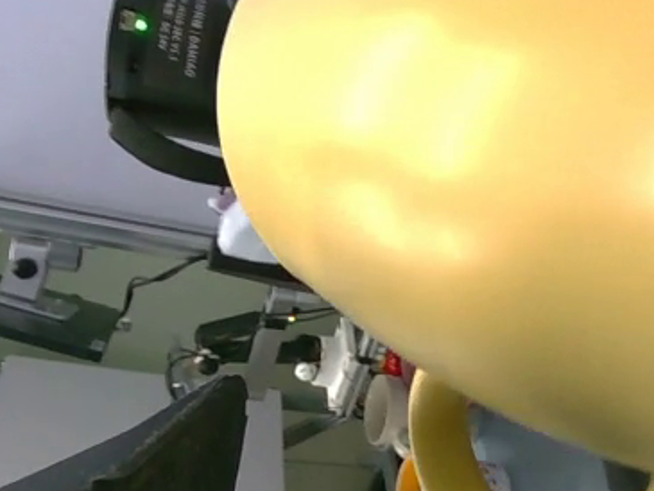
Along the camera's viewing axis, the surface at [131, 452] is 10.2 centimeters out.
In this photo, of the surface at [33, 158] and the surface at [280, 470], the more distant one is the surface at [280, 470].
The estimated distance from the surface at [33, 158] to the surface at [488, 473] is 62.0 centimeters.
